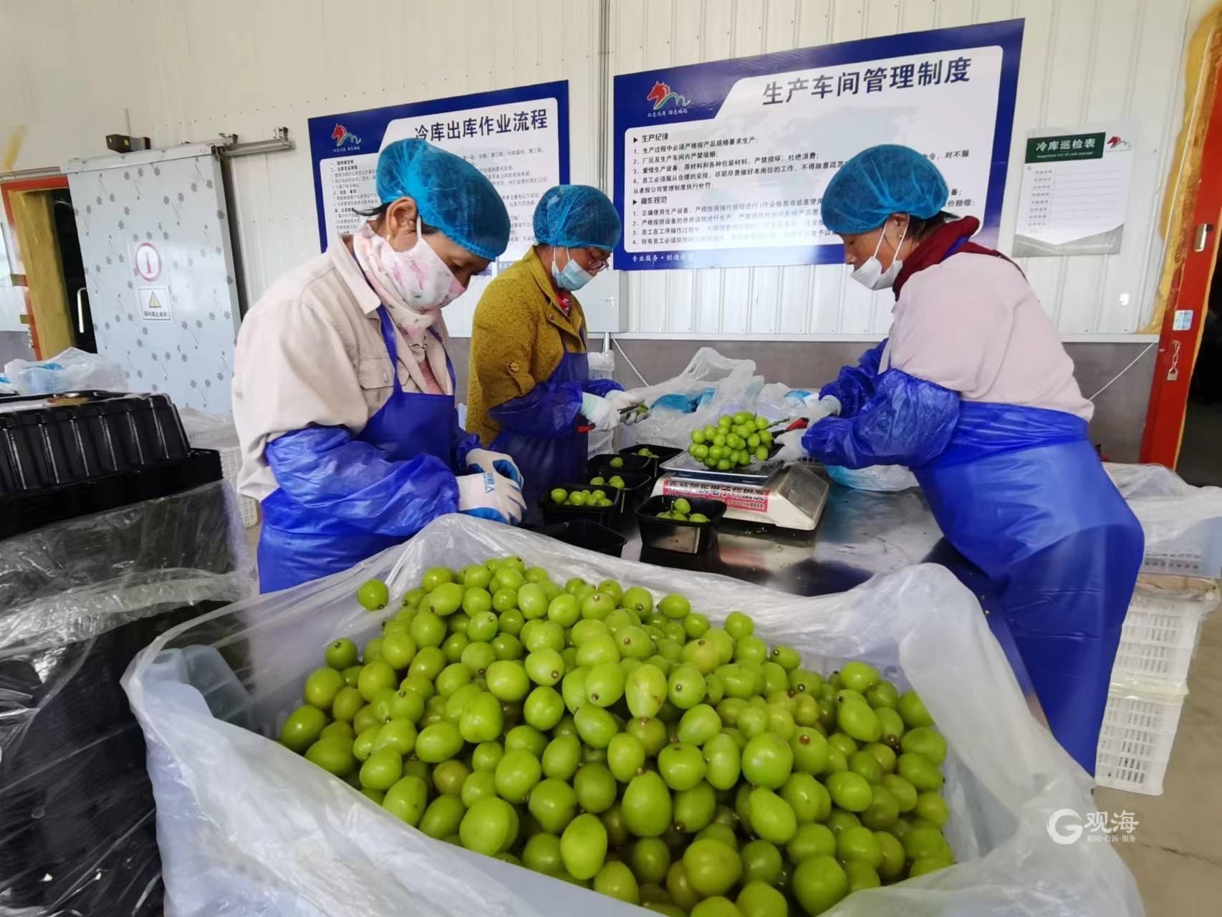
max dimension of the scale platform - 34cm
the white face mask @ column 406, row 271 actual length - 20cm
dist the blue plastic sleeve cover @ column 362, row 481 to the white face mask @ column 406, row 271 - 37cm
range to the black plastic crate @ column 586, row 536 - 135cm
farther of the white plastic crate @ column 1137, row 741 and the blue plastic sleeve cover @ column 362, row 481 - the white plastic crate
